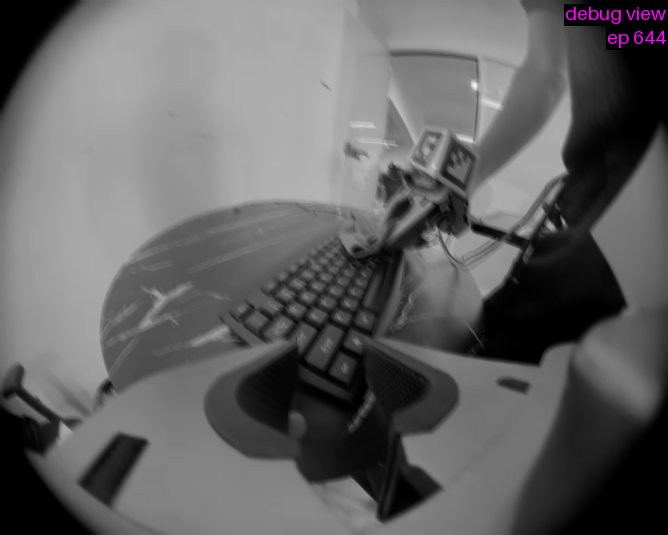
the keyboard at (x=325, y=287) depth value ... 166 millimeters.
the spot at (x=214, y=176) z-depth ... 444 millimeters.
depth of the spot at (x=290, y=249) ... 283 millimeters.
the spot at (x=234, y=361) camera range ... 59 millimeters.
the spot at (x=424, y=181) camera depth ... 189 millimeters.
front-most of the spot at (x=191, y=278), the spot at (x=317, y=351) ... The spot at (x=317, y=351).
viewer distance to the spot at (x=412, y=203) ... 216 millimeters.
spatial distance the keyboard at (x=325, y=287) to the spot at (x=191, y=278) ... 196 millimeters.
